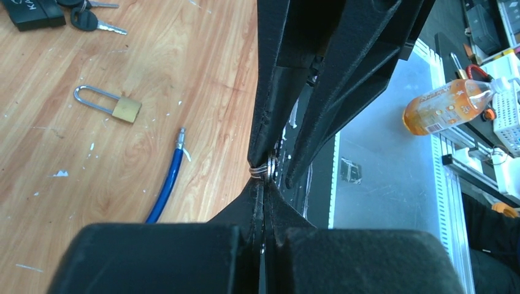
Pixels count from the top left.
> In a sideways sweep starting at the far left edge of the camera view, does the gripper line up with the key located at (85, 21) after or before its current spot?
before
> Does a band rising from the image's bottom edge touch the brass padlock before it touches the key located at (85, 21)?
yes
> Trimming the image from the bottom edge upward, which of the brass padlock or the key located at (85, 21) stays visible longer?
the key
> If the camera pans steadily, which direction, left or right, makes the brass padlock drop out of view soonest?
right
